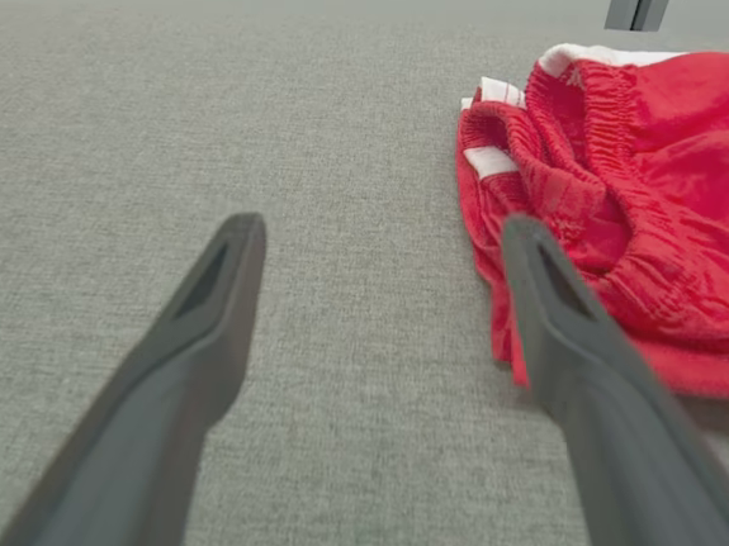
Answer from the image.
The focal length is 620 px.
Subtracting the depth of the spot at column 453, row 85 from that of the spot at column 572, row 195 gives -12.7 centimeters.
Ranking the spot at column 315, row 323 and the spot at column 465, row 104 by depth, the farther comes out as the spot at column 465, row 104.
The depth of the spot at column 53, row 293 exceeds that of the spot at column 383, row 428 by 3.4 centimeters.
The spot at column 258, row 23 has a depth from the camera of 37.0 centimeters.
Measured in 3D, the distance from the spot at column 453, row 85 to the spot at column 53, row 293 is 20.1 centimeters.
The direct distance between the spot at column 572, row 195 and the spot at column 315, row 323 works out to 8.8 centimeters.
